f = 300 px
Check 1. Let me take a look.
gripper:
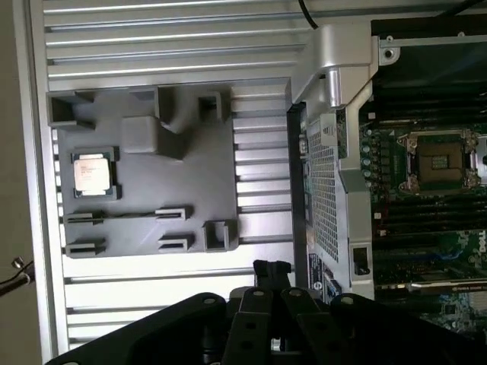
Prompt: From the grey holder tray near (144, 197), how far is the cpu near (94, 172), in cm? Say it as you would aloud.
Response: six centimetres

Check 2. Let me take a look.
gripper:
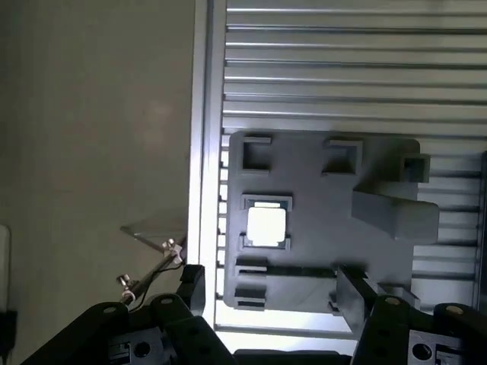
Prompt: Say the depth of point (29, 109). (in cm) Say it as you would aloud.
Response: one hundred twenty-seven centimetres

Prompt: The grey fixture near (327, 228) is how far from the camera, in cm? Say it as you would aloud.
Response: thirty-four centimetres

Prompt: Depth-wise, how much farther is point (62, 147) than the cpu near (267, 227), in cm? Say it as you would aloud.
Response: ninety-three centimetres

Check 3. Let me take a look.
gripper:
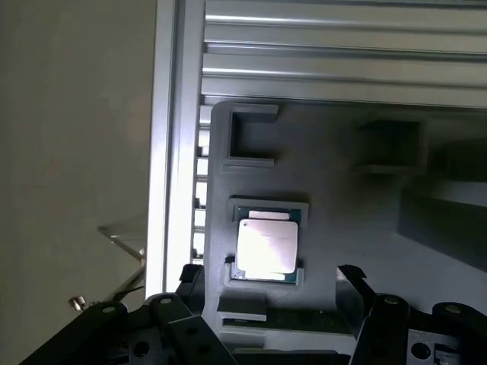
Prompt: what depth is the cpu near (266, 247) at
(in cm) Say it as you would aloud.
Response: twenty-one centimetres

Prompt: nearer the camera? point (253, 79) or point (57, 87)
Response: point (253, 79)

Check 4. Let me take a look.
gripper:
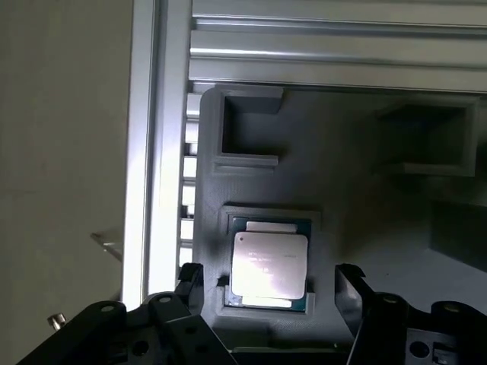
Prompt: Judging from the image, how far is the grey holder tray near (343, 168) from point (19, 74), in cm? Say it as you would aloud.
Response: one hundred thirty-one centimetres

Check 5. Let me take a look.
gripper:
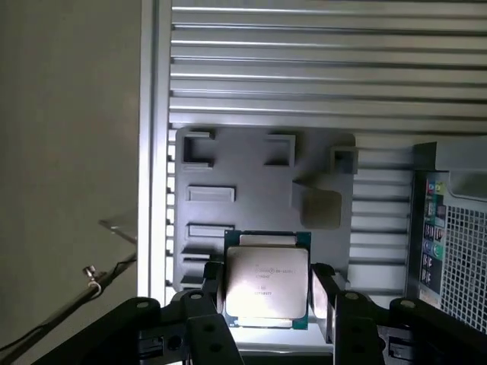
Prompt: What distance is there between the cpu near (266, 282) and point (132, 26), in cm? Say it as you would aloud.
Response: one hundred thirty-six centimetres

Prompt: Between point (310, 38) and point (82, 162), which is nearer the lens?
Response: point (310, 38)

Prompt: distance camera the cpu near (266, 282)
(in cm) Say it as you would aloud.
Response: fourteen centimetres

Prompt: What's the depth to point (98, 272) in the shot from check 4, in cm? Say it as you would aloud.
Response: one hundred seven centimetres

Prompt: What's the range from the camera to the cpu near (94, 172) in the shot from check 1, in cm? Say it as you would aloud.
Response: thirty-five centimetres

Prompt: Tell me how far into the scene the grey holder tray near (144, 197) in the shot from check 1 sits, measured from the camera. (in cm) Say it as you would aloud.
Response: thirty-seven centimetres

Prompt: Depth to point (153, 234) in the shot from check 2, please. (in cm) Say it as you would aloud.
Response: one hundred twenty-four centimetres

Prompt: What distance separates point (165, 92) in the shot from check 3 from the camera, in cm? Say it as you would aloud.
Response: twenty-three centimetres

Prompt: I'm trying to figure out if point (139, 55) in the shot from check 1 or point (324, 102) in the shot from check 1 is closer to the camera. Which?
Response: point (324, 102) in the shot from check 1

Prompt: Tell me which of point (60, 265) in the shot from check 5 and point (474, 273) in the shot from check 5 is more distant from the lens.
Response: point (60, 265) in the shot from check 5

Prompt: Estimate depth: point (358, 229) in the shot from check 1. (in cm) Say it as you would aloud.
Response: twenty-one centimetres

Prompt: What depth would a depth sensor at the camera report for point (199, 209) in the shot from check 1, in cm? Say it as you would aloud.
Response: thirty-seven centimetres

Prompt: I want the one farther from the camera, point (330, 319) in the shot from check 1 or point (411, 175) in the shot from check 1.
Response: point (411, 175) in the shot from check 1

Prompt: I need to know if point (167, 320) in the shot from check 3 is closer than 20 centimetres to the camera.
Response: yes

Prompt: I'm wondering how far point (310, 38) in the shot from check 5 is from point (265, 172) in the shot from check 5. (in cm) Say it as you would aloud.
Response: seventeen centimetres

